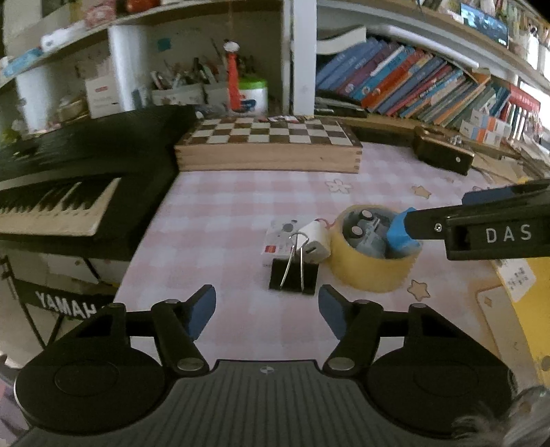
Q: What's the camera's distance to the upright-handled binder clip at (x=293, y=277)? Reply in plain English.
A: The distance from the camera to the upright-handled binder clip at (x=293, y=277) is 220 millimetres.
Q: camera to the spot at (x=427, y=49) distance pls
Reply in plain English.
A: Measured from the camera, the spot at (x=427, y=49) is 400 millimetres away.
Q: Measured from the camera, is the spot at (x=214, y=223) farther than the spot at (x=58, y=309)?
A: no
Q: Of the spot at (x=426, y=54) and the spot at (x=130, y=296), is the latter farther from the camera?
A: no
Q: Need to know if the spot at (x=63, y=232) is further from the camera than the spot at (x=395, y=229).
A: yes
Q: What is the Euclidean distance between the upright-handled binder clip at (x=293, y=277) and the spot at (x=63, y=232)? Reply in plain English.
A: A string stretched from the upright-handled binder clip at (x=293, y=277) to the spot at (x=63, y=232) would measure 304 millimetres.
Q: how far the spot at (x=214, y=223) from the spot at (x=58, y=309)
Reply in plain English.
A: The estimated distance from the spot at (x=58, y=309) to the spot at (x=214, y=223) is 796 millimetres.
